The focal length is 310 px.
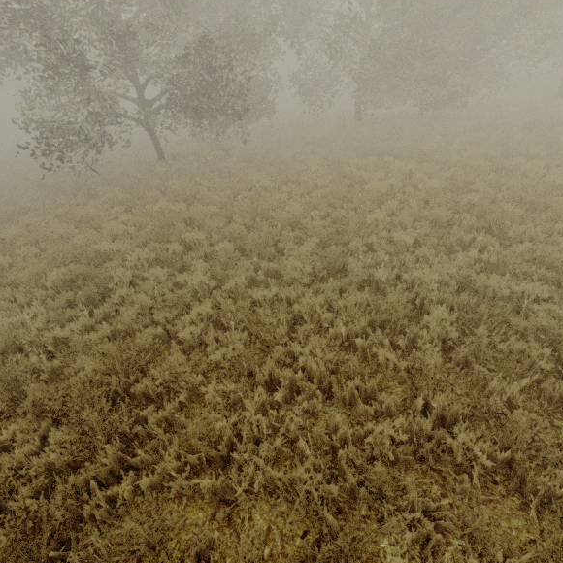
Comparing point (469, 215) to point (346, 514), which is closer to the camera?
point (346, 514)

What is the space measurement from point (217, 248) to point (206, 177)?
24.8 ft

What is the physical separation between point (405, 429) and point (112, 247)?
759 cm

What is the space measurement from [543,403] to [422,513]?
1.91 meters

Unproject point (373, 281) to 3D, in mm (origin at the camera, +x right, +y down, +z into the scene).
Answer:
(1692, 7, 5755)

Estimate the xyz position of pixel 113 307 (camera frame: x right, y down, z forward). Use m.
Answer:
(-3.25, 0.49, 5.96)

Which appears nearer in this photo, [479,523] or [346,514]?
[479,523]

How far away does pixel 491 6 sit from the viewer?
15.8 meters

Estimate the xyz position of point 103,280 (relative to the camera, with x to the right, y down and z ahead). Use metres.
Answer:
(-3.68, -0.03, 6.38)

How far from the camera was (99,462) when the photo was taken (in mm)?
3352

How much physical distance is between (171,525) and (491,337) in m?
4.15

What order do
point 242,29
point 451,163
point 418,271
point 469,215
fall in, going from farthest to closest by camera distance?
1. point 242,29
2. point 451,163
3. point 469,215
4. point 418,271

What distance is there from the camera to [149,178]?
1520cm

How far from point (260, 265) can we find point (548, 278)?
16.9 ft

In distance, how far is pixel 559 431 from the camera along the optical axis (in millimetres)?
3332

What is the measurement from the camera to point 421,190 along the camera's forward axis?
9158 mm

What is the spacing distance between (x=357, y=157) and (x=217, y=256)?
27.5 feet

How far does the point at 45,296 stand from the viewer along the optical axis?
652 cm

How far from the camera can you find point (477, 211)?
24.1 feet

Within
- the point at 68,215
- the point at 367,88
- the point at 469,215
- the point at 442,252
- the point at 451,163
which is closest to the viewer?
the point at 442,252

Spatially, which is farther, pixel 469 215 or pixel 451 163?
pixel 451 163

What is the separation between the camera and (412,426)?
3248mm

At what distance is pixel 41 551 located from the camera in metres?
2.64
